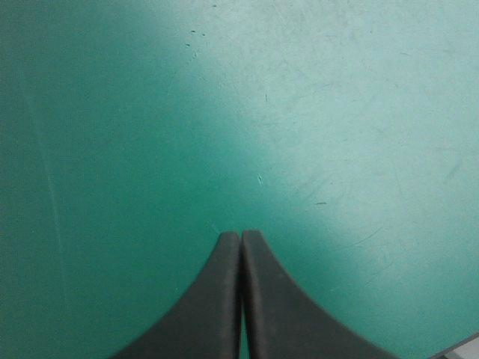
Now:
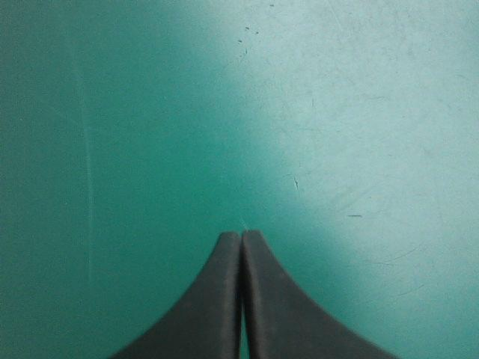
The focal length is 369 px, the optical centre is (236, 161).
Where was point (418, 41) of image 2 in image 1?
[359, 25]
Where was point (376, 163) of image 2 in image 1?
[333, 149]
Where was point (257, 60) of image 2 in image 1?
[206, 62]
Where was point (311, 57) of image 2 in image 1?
[259, 52]
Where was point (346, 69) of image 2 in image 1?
[294, 61]
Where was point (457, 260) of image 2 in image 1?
[422, 233]
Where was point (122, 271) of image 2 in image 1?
[98, 291]
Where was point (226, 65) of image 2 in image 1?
[177, 70]
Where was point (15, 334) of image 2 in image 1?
out of view
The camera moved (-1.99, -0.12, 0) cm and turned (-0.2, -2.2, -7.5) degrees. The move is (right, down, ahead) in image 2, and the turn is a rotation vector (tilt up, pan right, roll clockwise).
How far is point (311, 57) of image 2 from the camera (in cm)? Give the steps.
Same point in image 1: (259, 52)
Lens distortion: small
Corrected for the turn = (259, 52) rotated by (0.2, 2.2, 7.5) degrees = (287, 55)
Parallax in x = 287 - 311 = -24 px
Pixels from centre = 287 - 236 = 51 px
Depth = (focal length × move right - pixels from centre × move ahead) / parallax = (369 × (-1.99) - 51 × 0) / (-24) = (-734.31 - 0) / (-24) = -734.31 / (-24) = 30.6 cm
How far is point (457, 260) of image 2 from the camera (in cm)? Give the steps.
Same point in image 1: (422, 233)
Lens distortion: small
Corrected for the turn = (422, 233) rotated by (0.2, 2.2, 7.5) degrees = (429, 258)
Parallax in x = 429 - 457 = -28 px
Pixels from centre = 429 - 236 = 193 px
Depth = (focal length × move right - pixels from centre × move ahead) / parallax = (369 × (-1.99) - 193 × 0) / (-28) = (-734.31 - 0) / (-28) = -734.31 / (-28) = 26.2 cm
